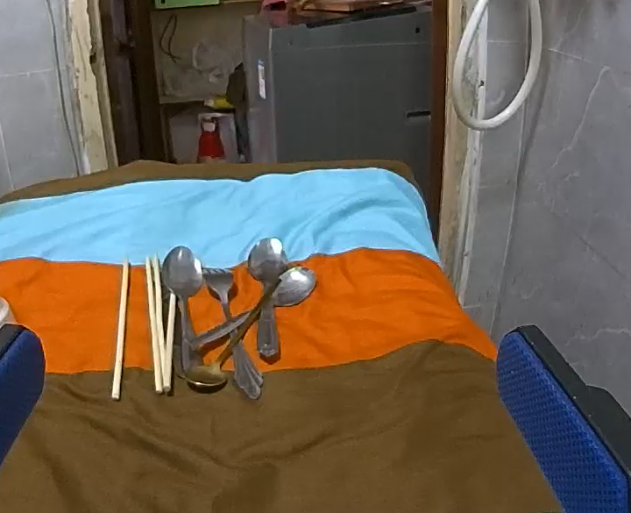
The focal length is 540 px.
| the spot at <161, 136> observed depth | 2.137 m |
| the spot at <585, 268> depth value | 0.853 m |
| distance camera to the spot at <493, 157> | 1.043 m |
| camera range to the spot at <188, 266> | 0.466 m |
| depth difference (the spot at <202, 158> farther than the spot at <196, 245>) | 1.350 m |
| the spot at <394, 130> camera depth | 1.397 m |
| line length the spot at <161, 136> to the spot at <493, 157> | 1.516 m |
